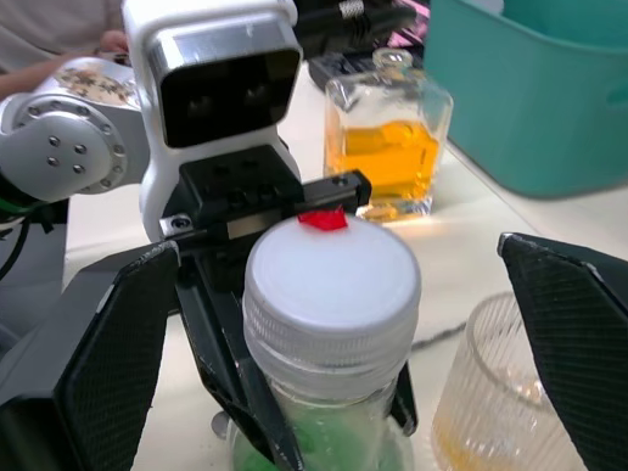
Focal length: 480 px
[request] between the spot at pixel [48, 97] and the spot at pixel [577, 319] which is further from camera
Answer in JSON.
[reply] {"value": "spot at pixel [48, 97]"}
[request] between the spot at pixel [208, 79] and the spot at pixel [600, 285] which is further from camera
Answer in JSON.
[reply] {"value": "spot at pixel [208, 79]"}
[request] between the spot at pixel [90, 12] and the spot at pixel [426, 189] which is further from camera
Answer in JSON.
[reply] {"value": "spot at pixel [90, 12]"}
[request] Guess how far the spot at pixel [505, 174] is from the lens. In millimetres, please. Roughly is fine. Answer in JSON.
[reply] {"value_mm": 459}
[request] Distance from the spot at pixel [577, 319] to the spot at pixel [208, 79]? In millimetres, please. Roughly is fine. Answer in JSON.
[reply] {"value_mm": 95}
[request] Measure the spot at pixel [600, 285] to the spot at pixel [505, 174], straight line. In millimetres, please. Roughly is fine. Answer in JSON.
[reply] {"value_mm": 415}
